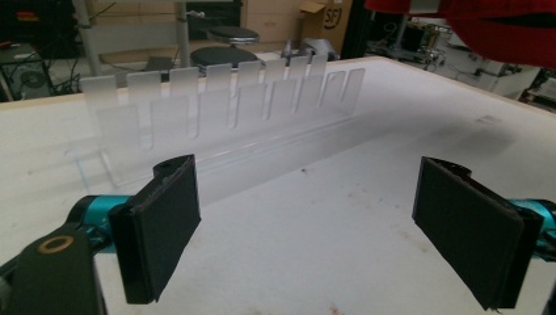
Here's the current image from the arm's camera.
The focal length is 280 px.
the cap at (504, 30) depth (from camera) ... 30.0 cm
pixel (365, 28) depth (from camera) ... 183.2 cm
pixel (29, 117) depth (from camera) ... 30.3 cm
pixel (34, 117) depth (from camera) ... 30.5 cm
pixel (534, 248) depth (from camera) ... 6.2 cm
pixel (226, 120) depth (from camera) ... 26.3 cm
